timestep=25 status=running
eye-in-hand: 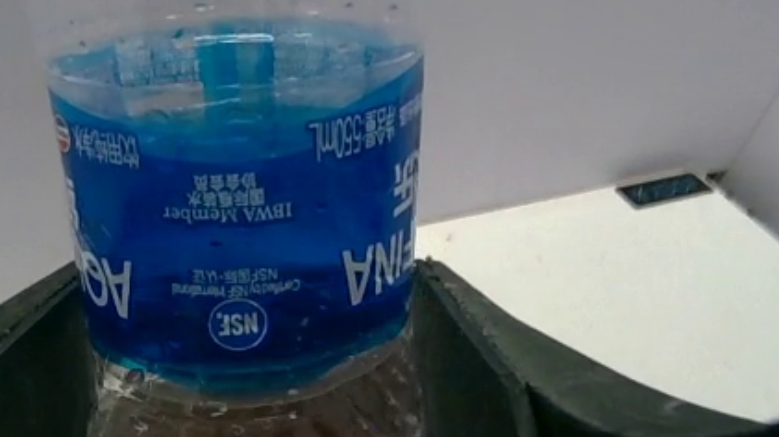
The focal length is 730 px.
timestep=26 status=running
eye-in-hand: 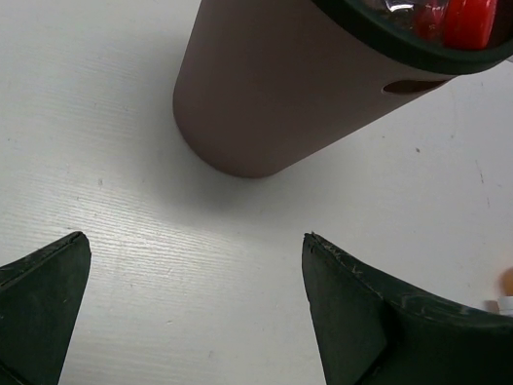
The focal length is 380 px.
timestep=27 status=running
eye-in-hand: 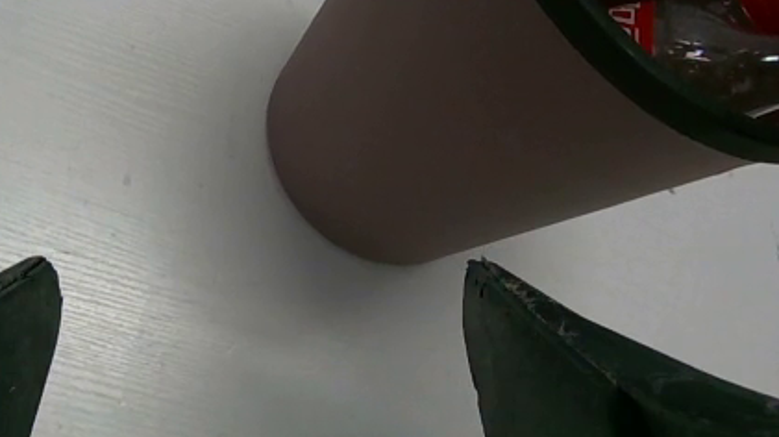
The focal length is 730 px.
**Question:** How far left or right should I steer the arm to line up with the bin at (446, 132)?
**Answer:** right: 6.7 cm

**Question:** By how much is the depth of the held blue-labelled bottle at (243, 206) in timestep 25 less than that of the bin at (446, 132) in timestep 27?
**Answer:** 16.4 cm

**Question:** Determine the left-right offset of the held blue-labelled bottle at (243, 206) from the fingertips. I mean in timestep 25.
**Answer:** left: 0.1 cm

